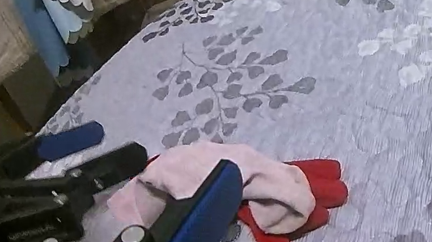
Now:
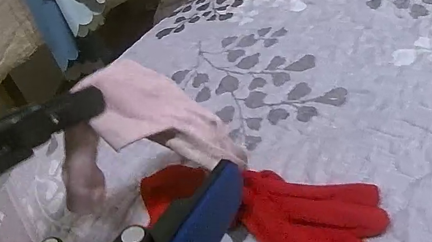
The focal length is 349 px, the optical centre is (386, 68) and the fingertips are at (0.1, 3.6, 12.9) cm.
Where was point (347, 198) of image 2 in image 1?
[311, 174]
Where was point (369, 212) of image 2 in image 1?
[330, 185]
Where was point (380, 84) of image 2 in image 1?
[346, 72]
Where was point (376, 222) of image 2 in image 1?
[336, 194]
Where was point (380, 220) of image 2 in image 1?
[340, 192]
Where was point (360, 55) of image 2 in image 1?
[328, 48]
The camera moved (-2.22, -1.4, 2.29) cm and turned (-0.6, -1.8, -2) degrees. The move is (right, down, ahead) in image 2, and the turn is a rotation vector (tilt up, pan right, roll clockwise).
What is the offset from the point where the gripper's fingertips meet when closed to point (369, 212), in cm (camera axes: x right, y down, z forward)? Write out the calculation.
Match in image 1: (330, 185)
Lens distortion: too large to triangulate
Depth by eye ≈ 19.0 cm
Right of the camera ≈ -1.0 cm
Down from the camera ≈ 8.4 cm
Offset = (right, down, depth) − fingertips = (-1.0, 8.4, 19.0) − (0.1, 3.6, 12.9) = (-1.1, 4.8, 6.1) cm
Between the fingers? no
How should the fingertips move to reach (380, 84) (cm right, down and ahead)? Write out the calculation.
Match in image 1: (346, 72)
Lens distortion: small
Without the rotation = (346, 72) rotated by (0.6, 1.8, 2) degrees = (357, 67)
Parallax in x = 357 − 380 = -23 px
Pixels from centre = 357 − 386 = -29 px
Depth = (focal length × move right − pixels from centre × move ahead) ÷ parallax = (349 × (-2.22) − (-29) × 2.29) ÷ (-23) = (-774.78 − (-66.41)) ÷ (-23) = -708.37 ÷ (-23) = 30.8 cm
Right of the camera = (x − centre x) × depth ÷ focal length = (380 − 386) × 30.8 ÷ 349 = -0.5 cm
Down from the camera = (y − centre y) × depth ÷ focal length = (84 − 68) × 30.8 ÷ 349 = 1.4 cm
Offset = (right, down, depth) − fingertips = (-0.5, 1.4, 30.8) − (0.1, 3.6, 12.9) = (-0.6, -2.2, 17.9) cm
Between the fingers? no
